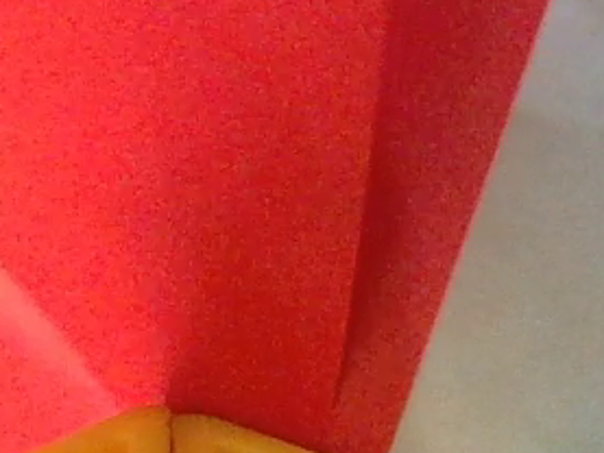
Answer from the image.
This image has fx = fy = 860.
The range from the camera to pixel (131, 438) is 8 cm.
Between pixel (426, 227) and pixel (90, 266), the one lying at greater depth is pixel (90, 266).
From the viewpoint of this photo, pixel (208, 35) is 8 cm away.
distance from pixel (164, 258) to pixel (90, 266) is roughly 1 cm
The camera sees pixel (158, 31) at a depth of 8 cm.
